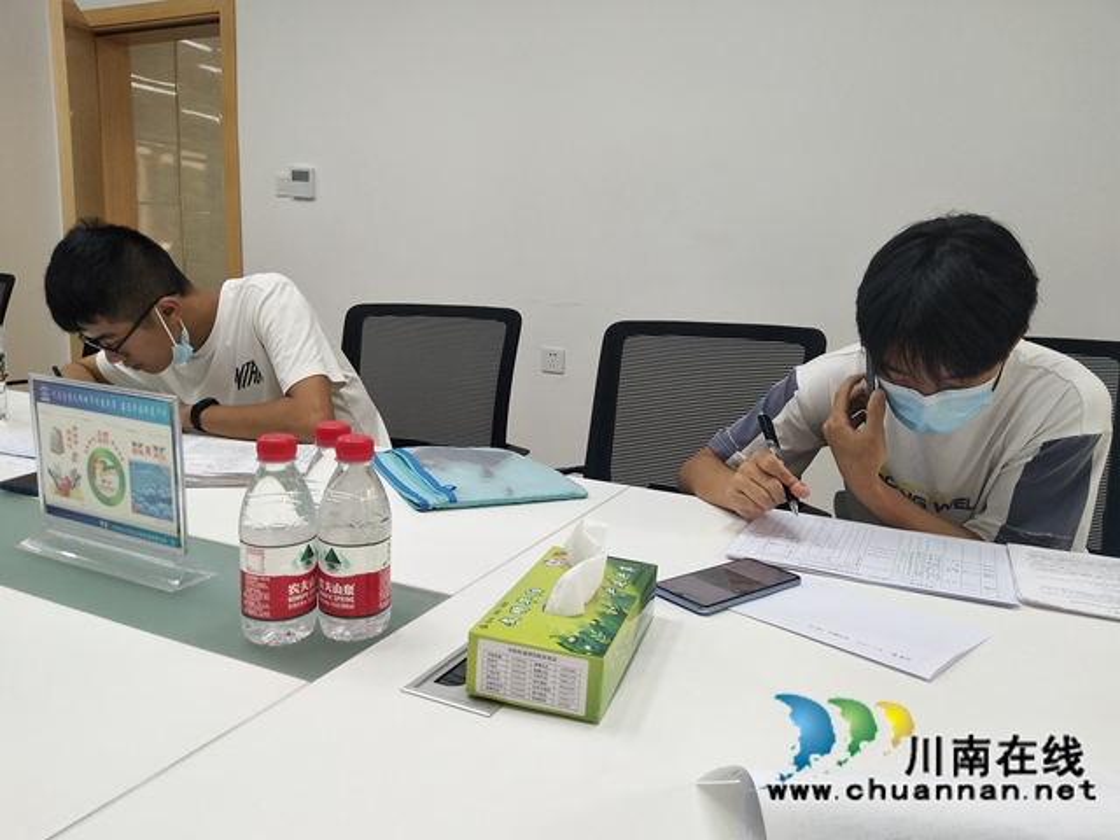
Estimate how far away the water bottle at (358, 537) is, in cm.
71.4
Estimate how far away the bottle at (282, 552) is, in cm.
70.0
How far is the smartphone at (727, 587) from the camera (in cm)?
85.1
